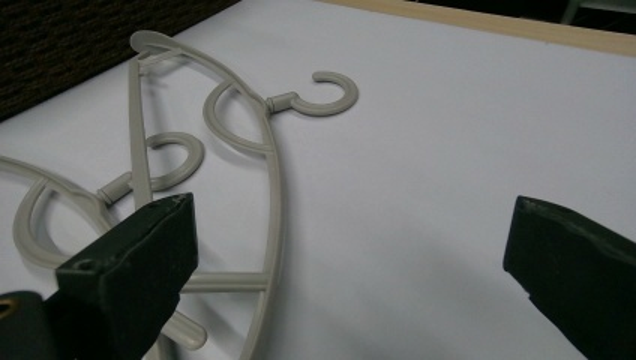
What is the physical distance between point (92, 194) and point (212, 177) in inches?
3.51

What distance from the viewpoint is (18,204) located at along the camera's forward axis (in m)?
0.244

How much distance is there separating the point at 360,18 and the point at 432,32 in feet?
0.281

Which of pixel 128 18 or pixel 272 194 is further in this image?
pixel 128 18

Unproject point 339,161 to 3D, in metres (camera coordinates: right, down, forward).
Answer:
(0.016, -0.014, 0.230)

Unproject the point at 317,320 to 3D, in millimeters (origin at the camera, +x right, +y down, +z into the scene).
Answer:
(0, 69, 161)

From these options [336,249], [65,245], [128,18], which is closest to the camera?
[336,249]

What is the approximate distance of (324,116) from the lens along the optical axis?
26.6 centimetres

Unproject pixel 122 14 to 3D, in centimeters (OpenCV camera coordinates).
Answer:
(-21.8, -18.7, 36.1)

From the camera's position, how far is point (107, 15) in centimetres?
35.1

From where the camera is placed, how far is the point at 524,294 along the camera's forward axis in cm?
15.5

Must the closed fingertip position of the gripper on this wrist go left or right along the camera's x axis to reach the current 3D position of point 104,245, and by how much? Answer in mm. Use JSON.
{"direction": "left", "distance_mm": 51}

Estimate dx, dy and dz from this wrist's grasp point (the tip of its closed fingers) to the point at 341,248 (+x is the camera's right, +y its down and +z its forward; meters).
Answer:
(0.005, 0.030, 0.073)

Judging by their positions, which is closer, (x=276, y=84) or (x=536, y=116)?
(x=536, y=116)

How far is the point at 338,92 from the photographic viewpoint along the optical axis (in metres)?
0.285

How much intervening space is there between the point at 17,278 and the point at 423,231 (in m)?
0.250

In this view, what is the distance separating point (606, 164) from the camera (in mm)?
196

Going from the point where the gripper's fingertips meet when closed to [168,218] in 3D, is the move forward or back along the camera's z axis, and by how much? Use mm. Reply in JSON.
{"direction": "back", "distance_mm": 38}

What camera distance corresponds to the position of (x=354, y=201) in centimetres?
20.5

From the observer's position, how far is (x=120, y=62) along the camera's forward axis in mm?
376

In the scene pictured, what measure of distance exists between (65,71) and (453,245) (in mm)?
406

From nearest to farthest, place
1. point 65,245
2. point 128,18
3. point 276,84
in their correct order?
point 65,245 < point 276,84 < point 128,18

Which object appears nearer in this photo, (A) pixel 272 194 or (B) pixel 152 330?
(B) pixel 152 330

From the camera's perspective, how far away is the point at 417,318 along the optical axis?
0.155 m

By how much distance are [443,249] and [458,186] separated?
46 millimetres

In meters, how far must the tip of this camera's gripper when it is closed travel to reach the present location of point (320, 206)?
0.095

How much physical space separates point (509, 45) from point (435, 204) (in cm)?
19.6
